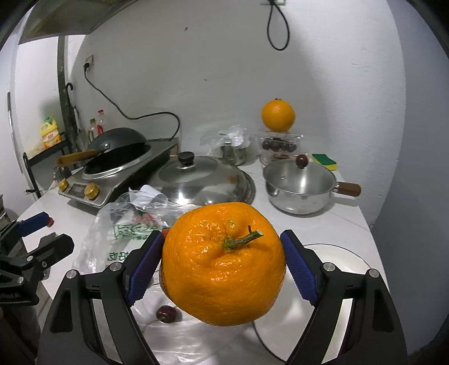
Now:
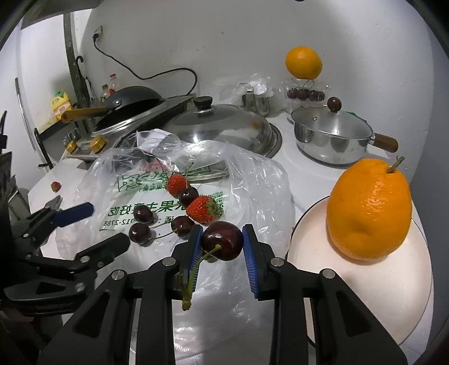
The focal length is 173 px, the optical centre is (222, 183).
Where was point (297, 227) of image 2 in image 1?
hidden
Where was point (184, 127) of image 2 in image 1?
[170, 183]
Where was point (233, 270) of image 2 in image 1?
hidden
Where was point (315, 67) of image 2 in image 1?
[288, 120]
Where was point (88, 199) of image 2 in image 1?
[91, 248]
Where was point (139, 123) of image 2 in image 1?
[129, 173]
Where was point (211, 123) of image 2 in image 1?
[193, 180]
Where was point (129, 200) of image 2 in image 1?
[125, 247]
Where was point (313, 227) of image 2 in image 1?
hidden
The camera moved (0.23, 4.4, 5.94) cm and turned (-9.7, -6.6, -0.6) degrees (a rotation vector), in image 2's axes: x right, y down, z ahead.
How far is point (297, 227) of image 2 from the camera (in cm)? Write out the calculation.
Same point in image 1: hidden, so can't triangulate
Depth ~ 14.4 cm
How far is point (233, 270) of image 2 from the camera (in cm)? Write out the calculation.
Same point in image 1: hidden, so can't triangulate
Depth ~ 15.1 cm
